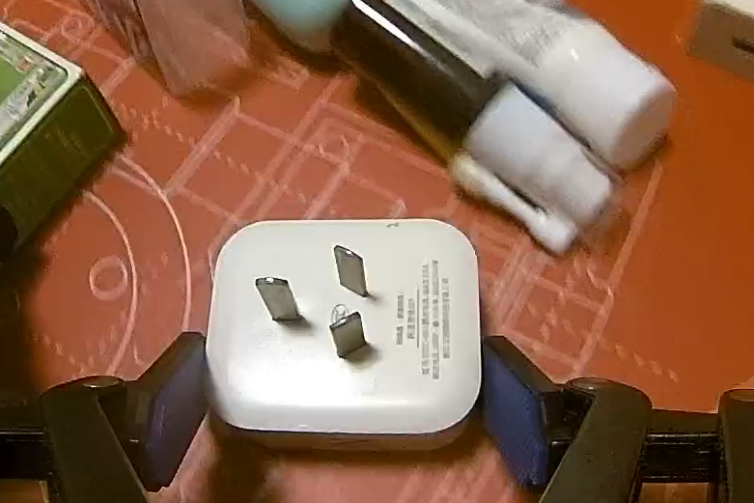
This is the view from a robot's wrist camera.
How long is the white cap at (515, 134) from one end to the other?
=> 0.039 m.
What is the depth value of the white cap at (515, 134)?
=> 0.176 m.
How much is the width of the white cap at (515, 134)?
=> 0.020 m.
